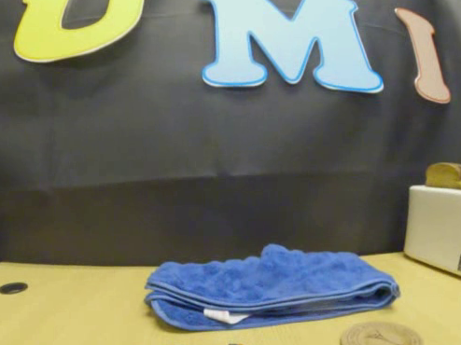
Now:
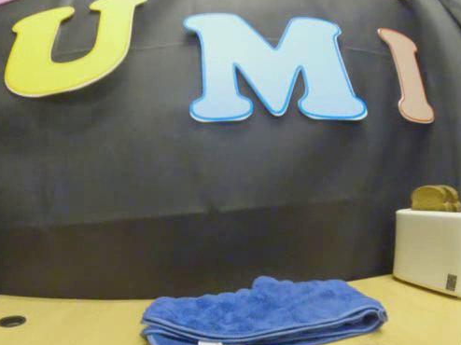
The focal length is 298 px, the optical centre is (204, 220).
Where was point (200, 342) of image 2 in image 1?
[206, 310]
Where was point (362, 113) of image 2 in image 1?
[378, 86]
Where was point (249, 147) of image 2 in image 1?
[262, 114]
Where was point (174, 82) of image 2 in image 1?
[187, 48]
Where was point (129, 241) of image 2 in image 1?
[136, 207]
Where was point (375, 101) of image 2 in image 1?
[391, 76]
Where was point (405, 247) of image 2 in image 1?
[417, 224]
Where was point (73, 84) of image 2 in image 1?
[83, 49]
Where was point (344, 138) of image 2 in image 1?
[359, 110]
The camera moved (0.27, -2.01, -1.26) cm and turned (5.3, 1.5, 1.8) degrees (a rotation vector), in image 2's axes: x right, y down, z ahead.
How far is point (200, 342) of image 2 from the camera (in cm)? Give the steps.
Match in image 1: (206, 310)
Lens distortion: too large to triangulate
Depth ≈ 35.0 cm
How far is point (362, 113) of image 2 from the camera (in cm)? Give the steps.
Match in image 1: (378, 86)
Lens distortion: too large to triangulate
Depth ≈ 54.1 cm
